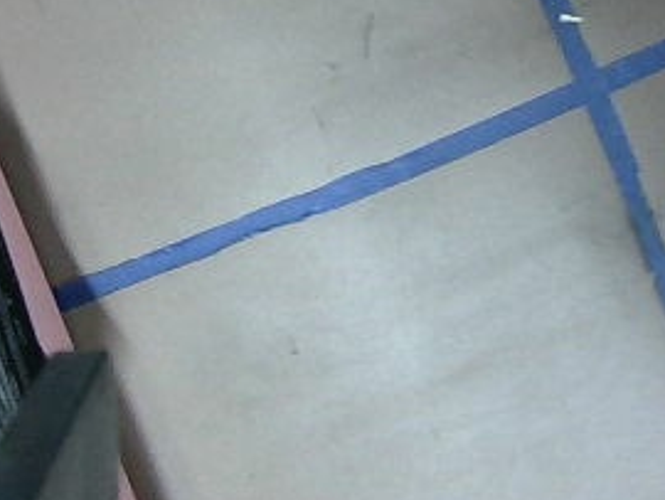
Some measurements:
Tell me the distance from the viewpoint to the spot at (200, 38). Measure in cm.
42.2 cm
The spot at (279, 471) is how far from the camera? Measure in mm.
471 mm
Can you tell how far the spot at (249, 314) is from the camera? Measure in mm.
452 mm
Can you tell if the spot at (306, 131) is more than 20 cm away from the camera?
yes
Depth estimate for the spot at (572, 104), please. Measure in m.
0.419 m
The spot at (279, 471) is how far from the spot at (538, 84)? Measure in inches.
7.2 in
